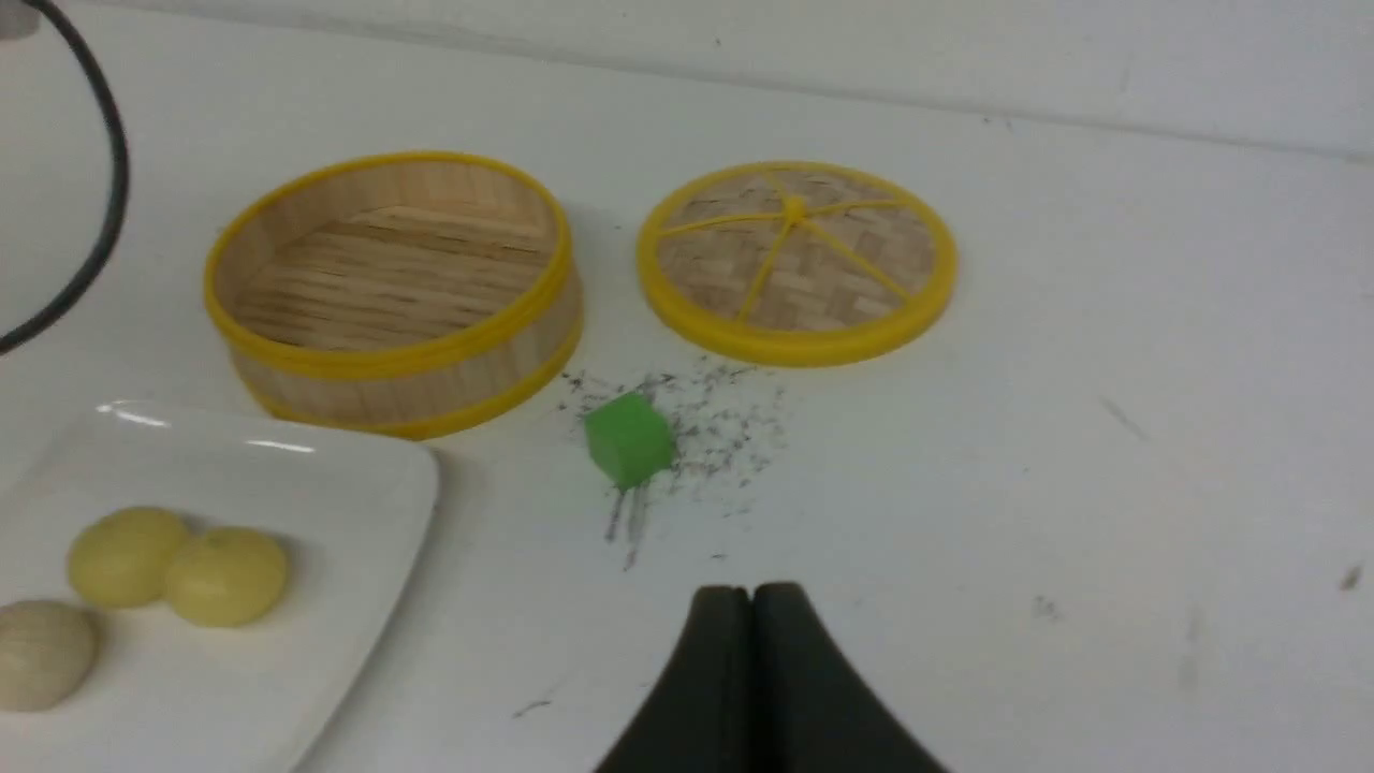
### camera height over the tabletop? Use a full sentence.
The lens's height over the tabletop is 41 centimetres.

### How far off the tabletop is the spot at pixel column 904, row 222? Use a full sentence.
The spot at pixel column 904, row 222 is 3 centimetres above the tabletop.

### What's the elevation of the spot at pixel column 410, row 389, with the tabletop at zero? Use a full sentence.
The spot at pixel column 410, row 389 is 4 centimetres above the tabletop.

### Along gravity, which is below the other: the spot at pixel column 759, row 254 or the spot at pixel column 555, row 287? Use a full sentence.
The one that's lower is the spot at pixel column 759, row 254.

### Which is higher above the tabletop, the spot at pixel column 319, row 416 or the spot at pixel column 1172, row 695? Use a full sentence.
Of the spot at pixel column 319, row 416 and the spot at pixel column 1172, row 695, the spot at pixel column 319, row 416 is higher.

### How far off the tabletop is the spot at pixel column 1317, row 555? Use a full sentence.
Relative to the tabletop, the height of the spot at pixel column 1317, row 555 is 0 centimetres.

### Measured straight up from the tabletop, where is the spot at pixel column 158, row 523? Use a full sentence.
Measured up from the tabletop, the spot at pixel column 158, row 523 is at 4 centimetres.

